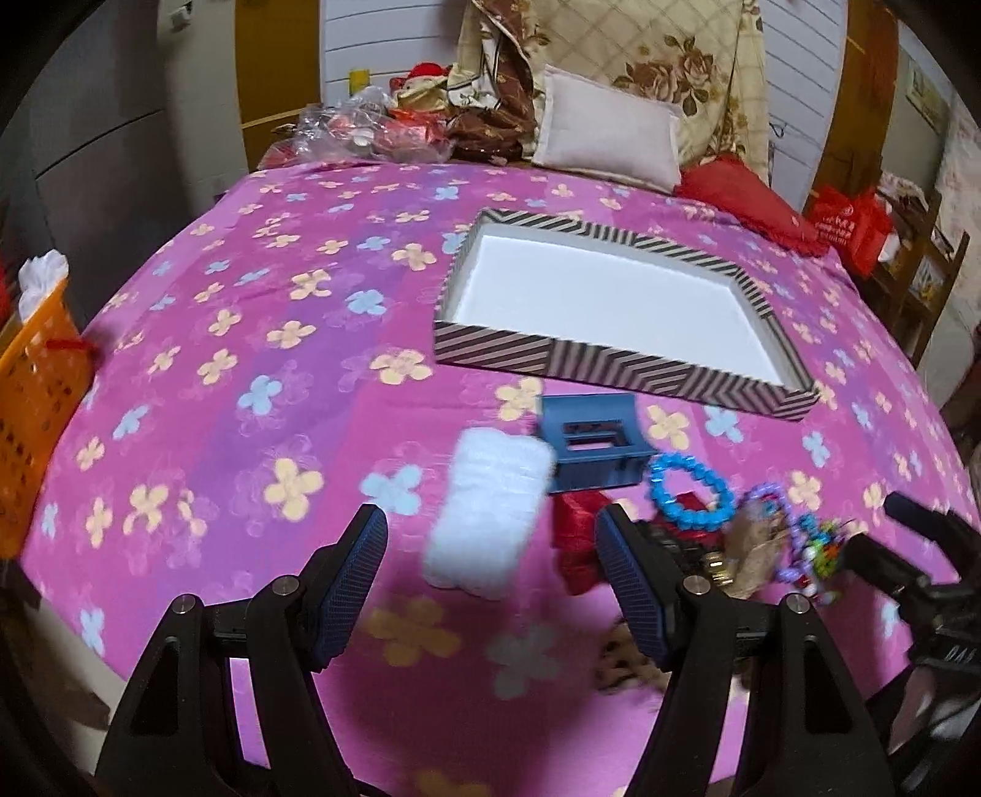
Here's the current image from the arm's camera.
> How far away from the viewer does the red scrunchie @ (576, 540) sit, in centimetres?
18.1 centimetres
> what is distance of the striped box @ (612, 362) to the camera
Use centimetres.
24.7 centimetres
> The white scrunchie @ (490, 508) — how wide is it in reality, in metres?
0.044 metres
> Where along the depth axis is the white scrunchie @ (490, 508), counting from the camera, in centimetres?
16.4 centimetres
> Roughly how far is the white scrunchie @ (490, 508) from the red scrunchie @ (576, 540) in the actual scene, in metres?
0.051 metres
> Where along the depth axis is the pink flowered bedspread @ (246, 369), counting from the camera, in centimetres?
25.9 centimetres
